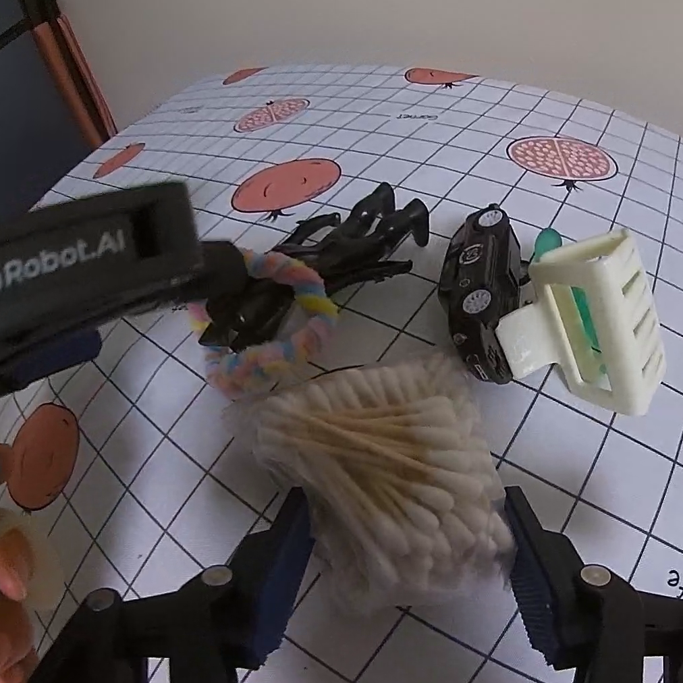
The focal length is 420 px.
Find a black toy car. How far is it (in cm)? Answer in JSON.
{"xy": [481, 269], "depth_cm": 13.1}
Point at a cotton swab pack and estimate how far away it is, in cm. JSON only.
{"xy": [387, 452], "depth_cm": 11.2}
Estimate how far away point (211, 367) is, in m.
0.15
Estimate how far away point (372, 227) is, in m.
0.17
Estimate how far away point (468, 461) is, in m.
0.11
